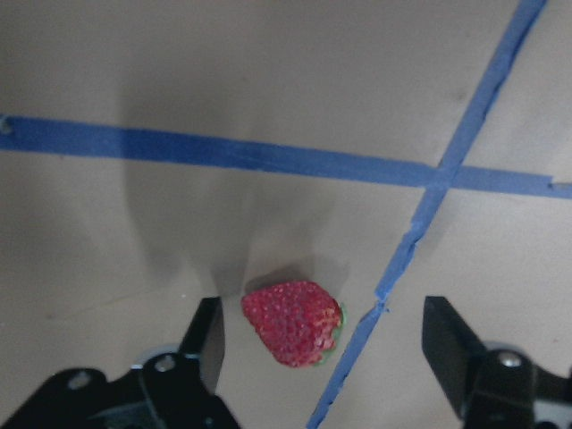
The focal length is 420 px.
[request] What's the as-the-crow-flies distance from pixel (x=71, y=395) to pixel (x=394, y=170)? In centimetres, please. No need to be exact. Spell it out.
[reply] Eleven centimetres.
[request] Can you see whether pixel (x=246, y=128) or pixel (x=499, y=216) is farther from the camera?
[reply] Pixel (x=499, y=216).
[request] Is the distance from the camera to pixel (x=394, y=170) smaller than the distance from the camera to pixel (x=165, y=14)? Yes or no?
[reply] No.
